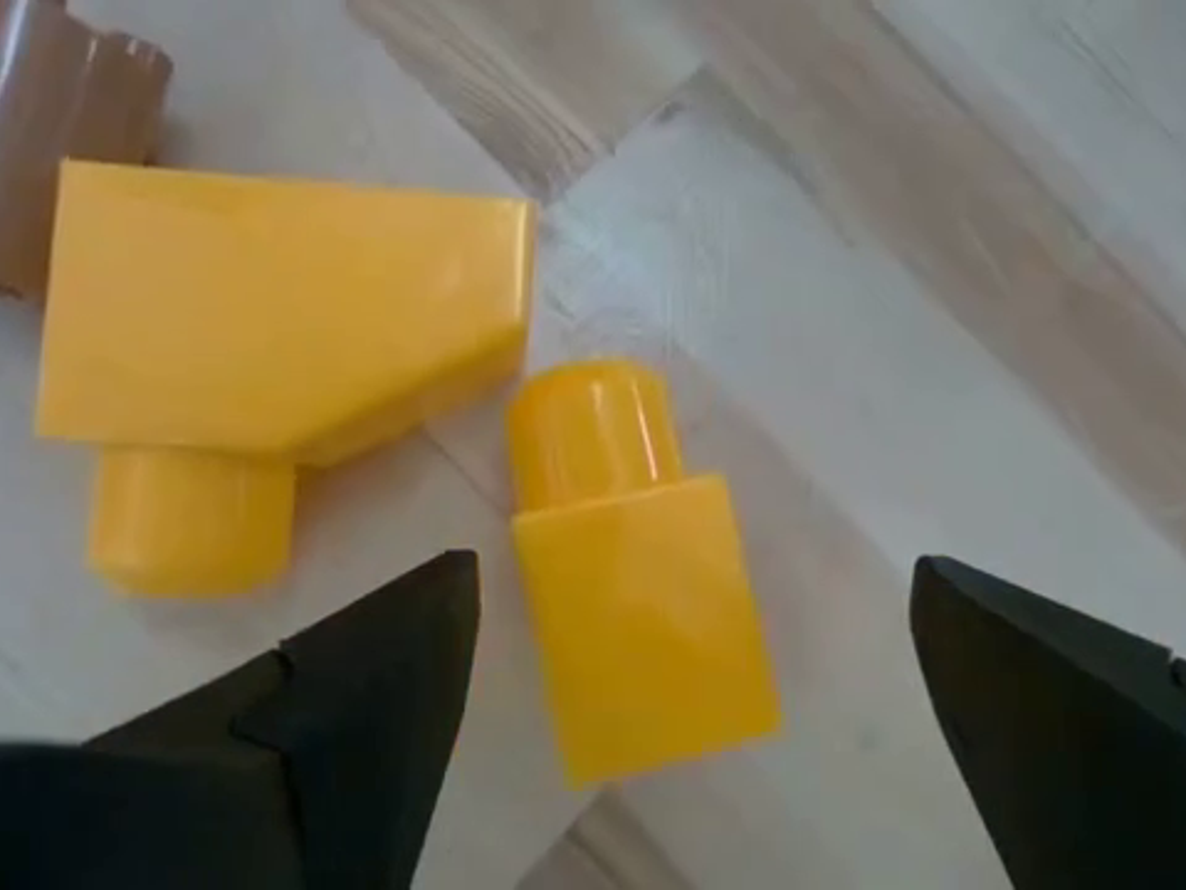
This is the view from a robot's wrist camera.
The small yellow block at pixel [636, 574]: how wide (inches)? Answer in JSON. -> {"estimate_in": 1.2}
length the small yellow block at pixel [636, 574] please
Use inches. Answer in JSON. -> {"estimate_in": 2.3}
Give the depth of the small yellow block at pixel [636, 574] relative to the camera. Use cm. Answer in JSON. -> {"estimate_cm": 11.2}
